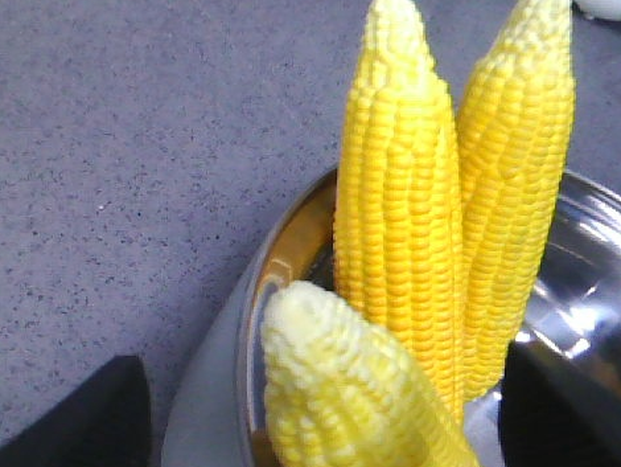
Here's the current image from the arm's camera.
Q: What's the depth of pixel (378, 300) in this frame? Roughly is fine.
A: 9 in
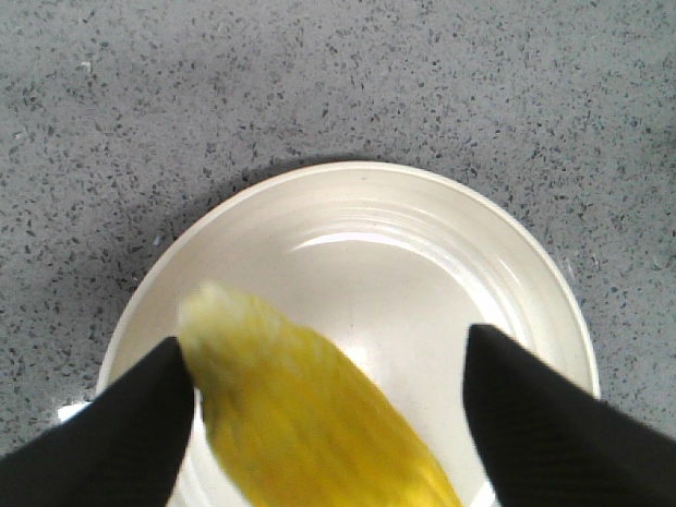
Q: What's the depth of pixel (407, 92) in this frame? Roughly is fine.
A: 10 in
